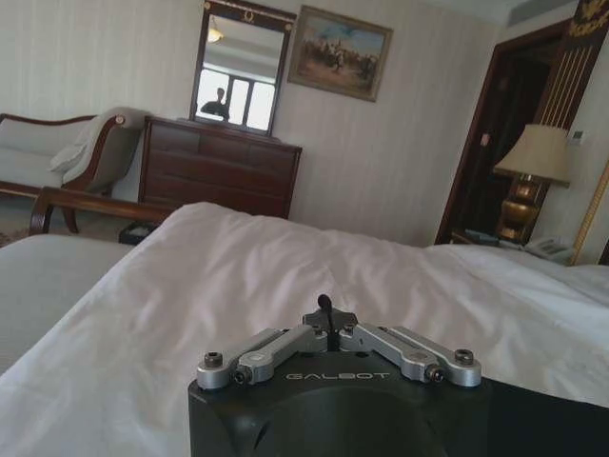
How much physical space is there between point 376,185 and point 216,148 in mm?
1529

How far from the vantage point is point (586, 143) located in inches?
87.41

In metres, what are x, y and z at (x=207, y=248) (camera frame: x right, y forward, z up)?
(-0.257, 0.983, -0.037)

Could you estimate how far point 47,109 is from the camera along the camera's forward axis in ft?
9.764

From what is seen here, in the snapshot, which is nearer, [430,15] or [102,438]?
[102,438]

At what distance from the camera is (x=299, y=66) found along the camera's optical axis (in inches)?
123.77

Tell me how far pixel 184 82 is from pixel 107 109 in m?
0.664

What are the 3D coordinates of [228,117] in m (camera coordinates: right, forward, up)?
(-0.653, 3.161, 0.980)

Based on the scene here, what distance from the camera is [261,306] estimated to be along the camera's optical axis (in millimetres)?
731

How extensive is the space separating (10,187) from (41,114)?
0.901 m

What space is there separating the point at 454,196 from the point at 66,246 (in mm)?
3194

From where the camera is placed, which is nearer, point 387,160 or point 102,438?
point 102,438

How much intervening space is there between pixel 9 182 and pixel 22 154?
0.458 m

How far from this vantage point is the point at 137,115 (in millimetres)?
2573

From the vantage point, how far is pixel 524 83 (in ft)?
10.533

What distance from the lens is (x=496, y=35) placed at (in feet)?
10.834

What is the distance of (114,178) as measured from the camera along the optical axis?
2815 millimetres

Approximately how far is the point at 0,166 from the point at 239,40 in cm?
191.0

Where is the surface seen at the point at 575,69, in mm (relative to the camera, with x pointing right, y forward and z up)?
(1716, 2377, 1046)

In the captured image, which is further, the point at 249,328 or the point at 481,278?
the point at 481,278

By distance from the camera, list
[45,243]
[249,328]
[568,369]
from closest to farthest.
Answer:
[249,328] → [568,369] → [45,243]

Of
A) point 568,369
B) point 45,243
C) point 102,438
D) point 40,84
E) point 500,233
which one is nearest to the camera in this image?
point 102,438

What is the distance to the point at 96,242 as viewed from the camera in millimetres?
1332
